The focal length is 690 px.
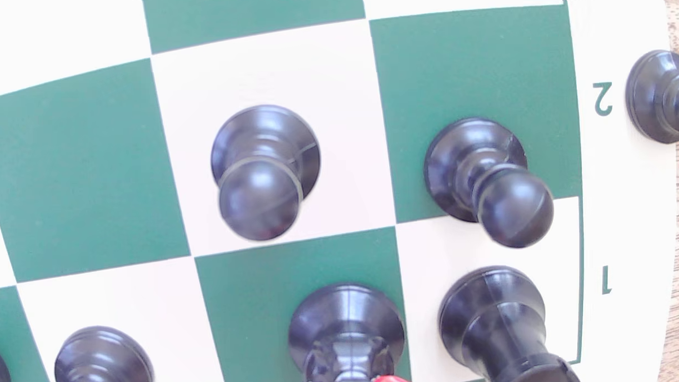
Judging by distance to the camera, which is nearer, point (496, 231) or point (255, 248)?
point (496, 231)

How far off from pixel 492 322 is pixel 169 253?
0.058 metres

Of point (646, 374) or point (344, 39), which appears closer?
point (344, 39)

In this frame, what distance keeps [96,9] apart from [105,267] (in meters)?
0.047

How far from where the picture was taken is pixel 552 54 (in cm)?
11.4

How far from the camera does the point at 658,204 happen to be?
0.123 meters

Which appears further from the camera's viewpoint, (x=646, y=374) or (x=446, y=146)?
(x=646, y=374)

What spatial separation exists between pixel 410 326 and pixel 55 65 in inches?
3.18

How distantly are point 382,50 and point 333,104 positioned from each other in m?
0.012

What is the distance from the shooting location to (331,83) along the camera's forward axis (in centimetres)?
11.3

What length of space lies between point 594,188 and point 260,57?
0.065 m

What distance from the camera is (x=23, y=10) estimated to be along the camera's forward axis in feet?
0.346

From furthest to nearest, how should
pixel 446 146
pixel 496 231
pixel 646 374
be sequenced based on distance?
1. pixel 646 374
2. pixel 446 146
3. pixel 496 231

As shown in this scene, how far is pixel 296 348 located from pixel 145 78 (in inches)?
2.16

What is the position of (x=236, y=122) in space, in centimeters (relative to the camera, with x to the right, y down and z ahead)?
(-1.7, -1.2, 11.2)

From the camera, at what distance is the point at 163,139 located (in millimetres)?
114

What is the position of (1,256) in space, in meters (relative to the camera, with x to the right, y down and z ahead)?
(-0.065, 0.012, 0.118)

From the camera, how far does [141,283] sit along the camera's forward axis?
12.1 centimetres

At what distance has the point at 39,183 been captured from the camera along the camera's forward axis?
0.376 feet

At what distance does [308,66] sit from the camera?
0.112 metres

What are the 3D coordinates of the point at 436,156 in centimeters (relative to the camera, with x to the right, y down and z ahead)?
(1.6, -0.6, 11.5)

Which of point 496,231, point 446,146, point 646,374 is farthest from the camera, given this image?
point 646,374

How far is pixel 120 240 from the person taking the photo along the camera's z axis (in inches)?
4.67
